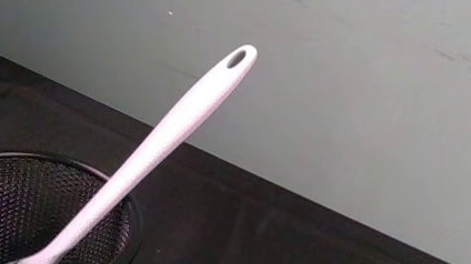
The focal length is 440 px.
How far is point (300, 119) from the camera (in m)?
0.74
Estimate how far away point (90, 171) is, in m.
0.21
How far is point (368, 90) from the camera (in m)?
0.69
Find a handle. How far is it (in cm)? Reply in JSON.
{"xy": [211, 90], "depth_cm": 19.4}
